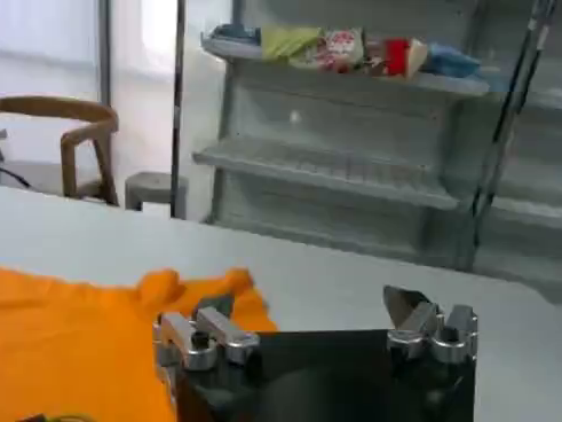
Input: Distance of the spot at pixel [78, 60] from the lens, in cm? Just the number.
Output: 194.5
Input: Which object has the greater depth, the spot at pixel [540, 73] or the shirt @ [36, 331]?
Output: spot at pixel [540, 73]
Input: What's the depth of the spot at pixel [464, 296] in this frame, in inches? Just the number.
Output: 19.7
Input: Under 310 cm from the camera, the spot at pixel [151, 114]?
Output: Yes.
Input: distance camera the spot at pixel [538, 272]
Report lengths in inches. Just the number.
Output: 54.1
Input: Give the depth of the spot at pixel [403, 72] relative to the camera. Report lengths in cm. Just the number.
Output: 108.9
